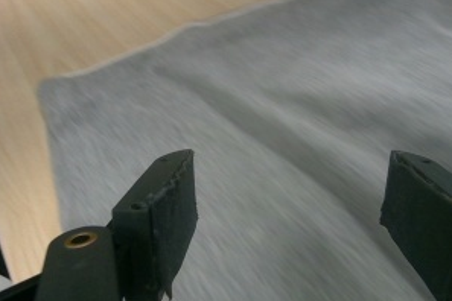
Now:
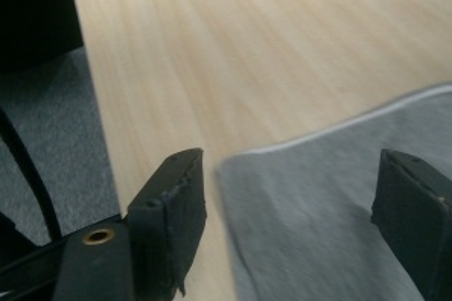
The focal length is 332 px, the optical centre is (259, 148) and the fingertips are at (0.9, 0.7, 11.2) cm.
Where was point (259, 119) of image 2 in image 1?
[69, 66]
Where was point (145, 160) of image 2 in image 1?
out of view
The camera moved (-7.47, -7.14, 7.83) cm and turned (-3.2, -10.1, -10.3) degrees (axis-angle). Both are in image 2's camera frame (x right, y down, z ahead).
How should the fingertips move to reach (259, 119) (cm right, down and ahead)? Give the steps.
In image 1: (69, 66)
Lens distortion: small
Corrected for the turn = (69, 66) rotated by (3.2, 10.1, 10.3) degrees = (155, 27)
Parallax in x = 155 - 259 = -104 px
Pixels from centre = 155 - 259 = -104 px
Depth = (focal length · move right - pixels from centre · move ahead) / parallax = (332 · (-7.47) - (-104) · 7.83) / (-104) = (-2480.04 - (-814.32)) / (-104) = -1665.72 / (-104) = 16.0 cm
Right of the camera = (x - centre x) · depth / focal length = (259 - 259) · 16.0 / 332 = 0.0 cm
Down from the camera = (y - centre y) · depth / focal length = (119 - 148) · 16.0 / 332 = -1.4 cm
Offset = (right, down, depth) - fingertips = (0.0, -1.4, 16.0) - (0.9, 0.7, 11.2) = (-0.9, -2.1, 4.8) cm
Is that point where the fingertips would close? no
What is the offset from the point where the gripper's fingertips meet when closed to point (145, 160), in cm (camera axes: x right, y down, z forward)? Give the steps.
In image 1: out of view, so can't triangulate
Estimated depth ≈ 15.8 cm
Right of the camera = (x - centre x) · depth / focal length = (145 - 259) · 15.8 / 332 = -5.4 cm
Down from the camera = (y - centre y) · depth / focal length = (160 - 148) · 15.8 / 332 = 0.6 cm
Offset = (right, down, depth) - fingertips = (-5.4, 0.6, 15.8) - (0.9, 0.7, 11.2) = (-6.3, -0.1, 4.6) cm
Is that point where the fingertips would close? no
